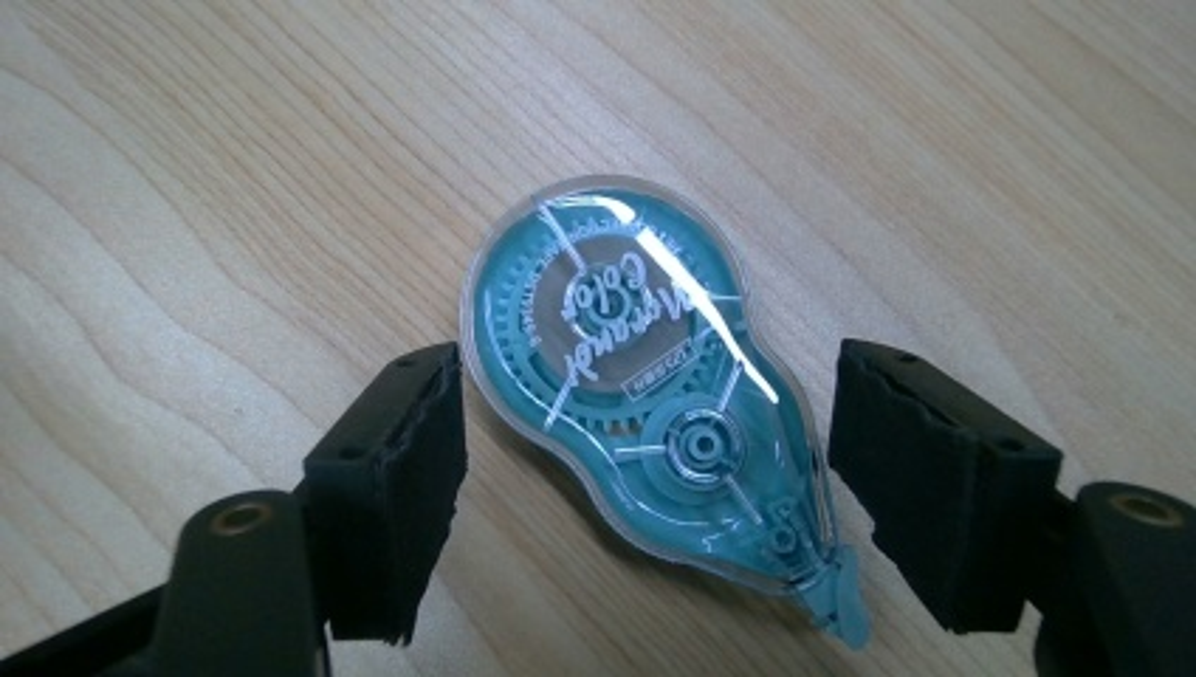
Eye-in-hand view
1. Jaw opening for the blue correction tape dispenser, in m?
Approx. 0.04 m
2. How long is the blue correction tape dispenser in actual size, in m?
Approx. 0.08 m
